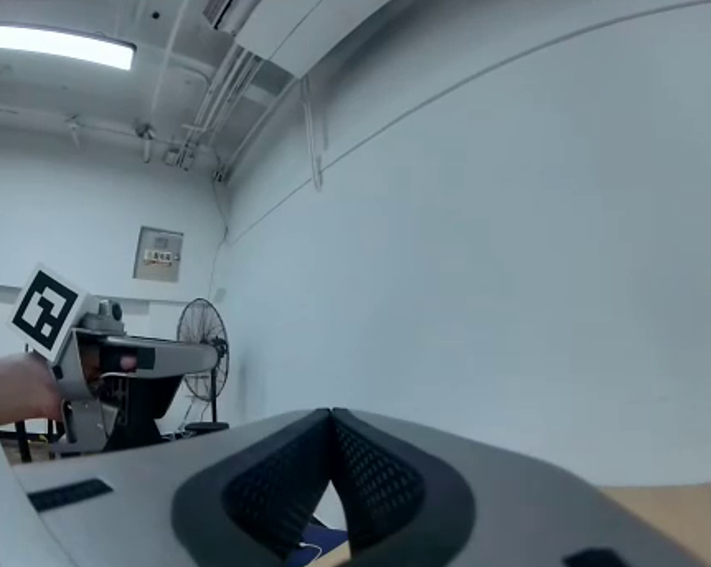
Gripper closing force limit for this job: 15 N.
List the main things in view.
Gripper jaws, another gripper device, a hand, a black and white marker, a fan, a ceiling light, pipes, walls

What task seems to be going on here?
Handling hand-held grippers

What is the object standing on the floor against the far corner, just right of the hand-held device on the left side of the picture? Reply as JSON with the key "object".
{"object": "fan"}

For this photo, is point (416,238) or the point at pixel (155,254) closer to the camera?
Point (416,238) sits closer.

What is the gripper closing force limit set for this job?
The gripper closing force limit is 15 N.

